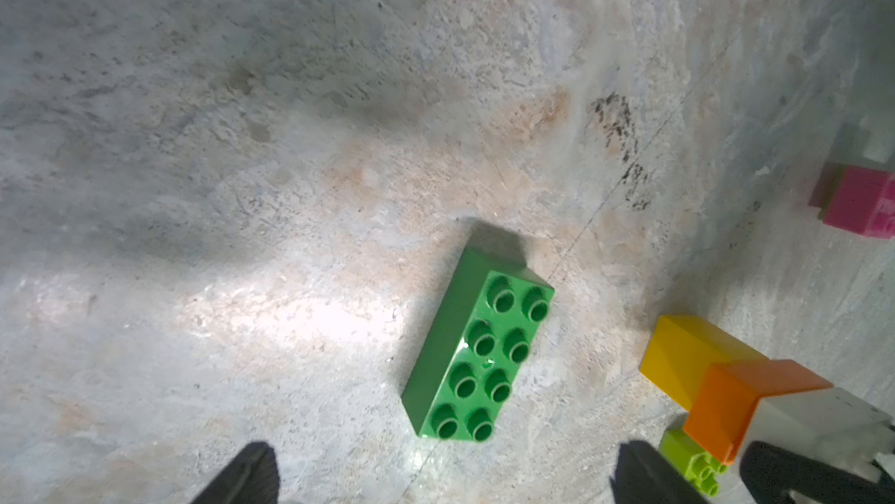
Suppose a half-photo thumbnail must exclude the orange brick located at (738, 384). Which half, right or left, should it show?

left

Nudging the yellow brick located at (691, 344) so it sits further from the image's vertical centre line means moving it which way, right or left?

right

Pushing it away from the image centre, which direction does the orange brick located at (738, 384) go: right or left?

right

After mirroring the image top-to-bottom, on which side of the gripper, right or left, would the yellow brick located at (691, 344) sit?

right

